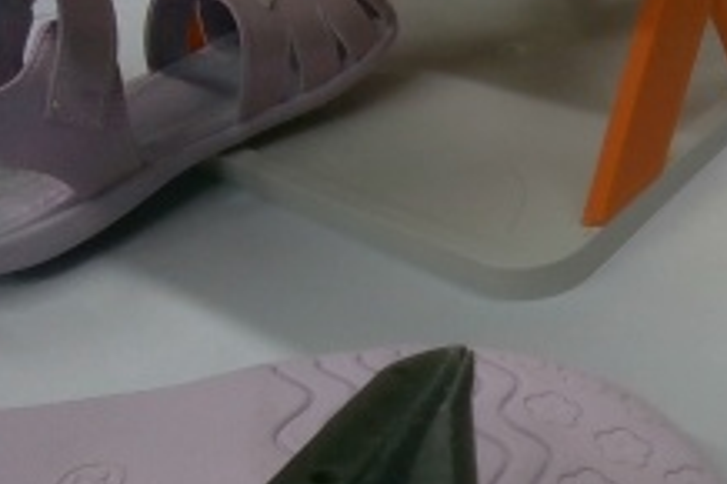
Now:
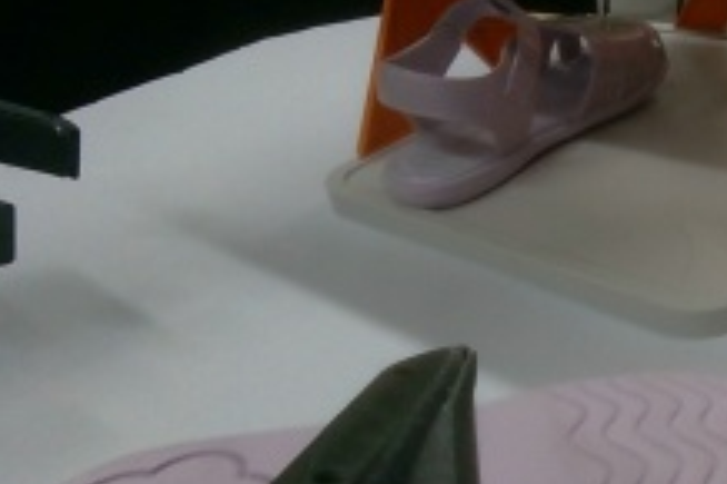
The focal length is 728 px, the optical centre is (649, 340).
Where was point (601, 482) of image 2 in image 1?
out of view
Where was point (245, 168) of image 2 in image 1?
hidden
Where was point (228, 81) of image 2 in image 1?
out of view
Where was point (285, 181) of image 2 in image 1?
hidden
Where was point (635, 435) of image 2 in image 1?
hidden
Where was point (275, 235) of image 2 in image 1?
hidden
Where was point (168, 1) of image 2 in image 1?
out of view
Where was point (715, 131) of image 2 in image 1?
[573, 65]
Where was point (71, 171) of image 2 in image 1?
out of view
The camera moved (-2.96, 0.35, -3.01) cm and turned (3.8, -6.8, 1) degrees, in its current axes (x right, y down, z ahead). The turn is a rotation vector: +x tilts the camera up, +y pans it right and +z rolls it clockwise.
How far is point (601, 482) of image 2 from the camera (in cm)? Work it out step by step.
In image 1: out of view, so can't triangulate
Depth by eye ≈ 14.3 cm
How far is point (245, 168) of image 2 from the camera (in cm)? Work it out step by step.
In image 1: hidden, so can't triangulate
Depth by eye ≈ 41.1 cm
